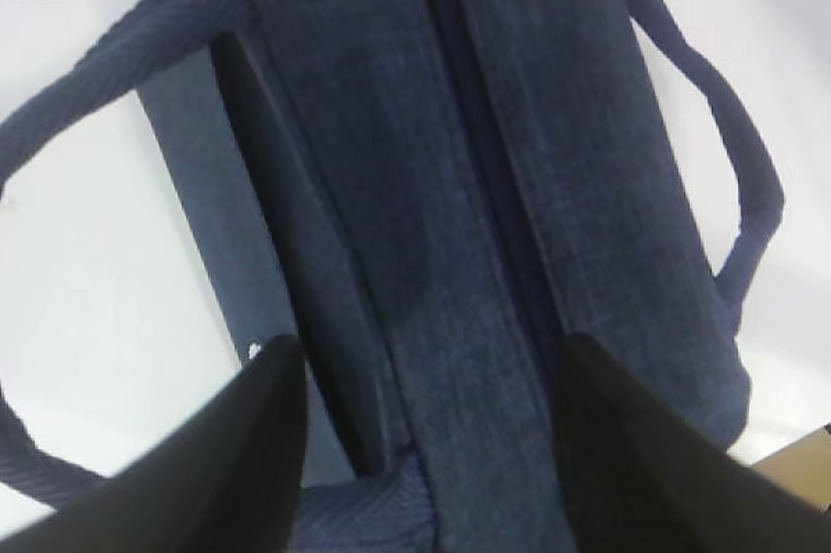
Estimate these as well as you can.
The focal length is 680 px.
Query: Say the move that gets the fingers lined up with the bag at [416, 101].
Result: 0.4 centimeters to the left, 4.4 centimeters up
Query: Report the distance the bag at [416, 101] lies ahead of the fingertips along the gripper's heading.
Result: approximately 4.4 centimeters
